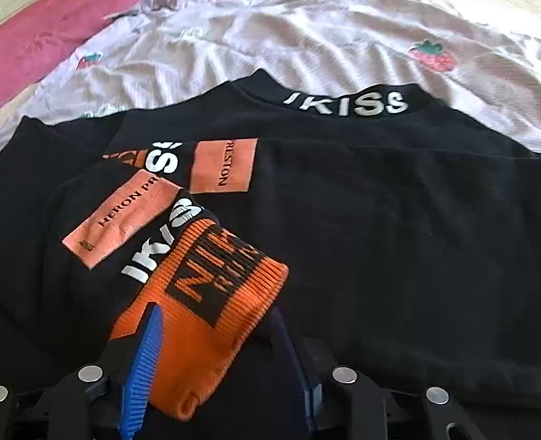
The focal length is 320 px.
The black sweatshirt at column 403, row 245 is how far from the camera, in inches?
6.2 inches.
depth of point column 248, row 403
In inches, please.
4.7 inches.
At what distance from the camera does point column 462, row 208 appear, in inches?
6.4 inches.
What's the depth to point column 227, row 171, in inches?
8.0 inches.
